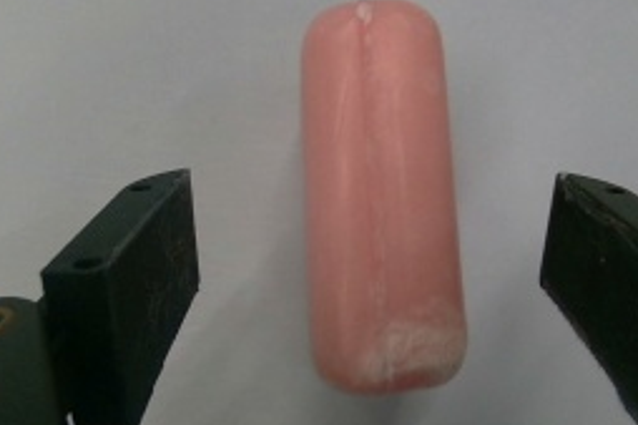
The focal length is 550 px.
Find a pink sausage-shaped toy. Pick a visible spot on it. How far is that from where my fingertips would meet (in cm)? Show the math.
Where the fingertips would meet: at (360, 197), depth ≈ 10.8 cm
Pink sausage-shaped toy: at (383, 232), depth ≈ 10.0 cm
Ahead = object depth - fingertip depth = 10.0 - 10.8 = -0.8 cm
Right of the fingertips ≈ 0.4 cm
Down from the fingertips ≈ 0.7 cm
Straight-line distance = √(ahead² + right² + down²) = √((-0.8)² + 0.4² + 0.7²) = 1.1 cm
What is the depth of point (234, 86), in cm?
16.0
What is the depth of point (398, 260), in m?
0.099
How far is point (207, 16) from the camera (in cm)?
16.3
